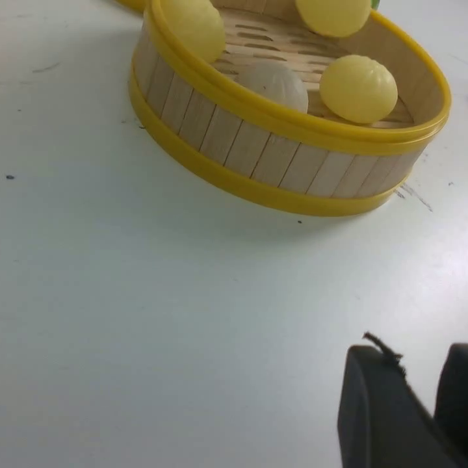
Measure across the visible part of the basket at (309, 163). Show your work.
True size ≈ 21.0 cm
Edges: (129, 84), (442, 126)
Apparent size = sqrt((442 - 129)^2 + (126 - 84)^2) = 316 px
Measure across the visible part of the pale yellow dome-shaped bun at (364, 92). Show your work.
True size ≈ 5.5 cm
Edges: (324, 72), (394, 107)
Apparent size = sqrt((394 - 324)^2 + (107 - 72)^2) = 78 px
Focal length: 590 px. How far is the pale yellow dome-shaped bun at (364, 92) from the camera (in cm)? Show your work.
Distance from the camera = focal length * true size / apparent size = 590 * 5.5 / 78 = 41.6 cm
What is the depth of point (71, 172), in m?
0.347
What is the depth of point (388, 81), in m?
0.414
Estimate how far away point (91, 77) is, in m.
0.422
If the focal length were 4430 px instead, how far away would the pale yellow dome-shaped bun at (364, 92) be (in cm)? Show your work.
Distance from the camera = focal length * true size / apparent size = 4430 * 5.5 / 78 = 312.4 cm
